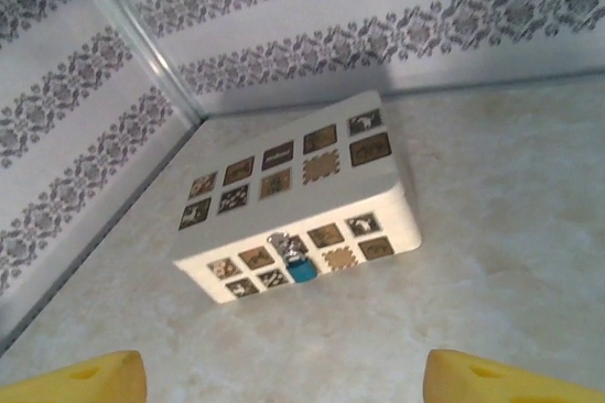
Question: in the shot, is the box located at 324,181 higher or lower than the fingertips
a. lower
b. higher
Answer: b

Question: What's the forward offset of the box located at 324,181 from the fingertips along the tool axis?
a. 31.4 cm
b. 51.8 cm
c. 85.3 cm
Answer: a

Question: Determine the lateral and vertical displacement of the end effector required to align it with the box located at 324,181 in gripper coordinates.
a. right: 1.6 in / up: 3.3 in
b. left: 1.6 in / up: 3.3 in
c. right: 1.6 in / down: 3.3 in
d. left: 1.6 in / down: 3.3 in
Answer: c

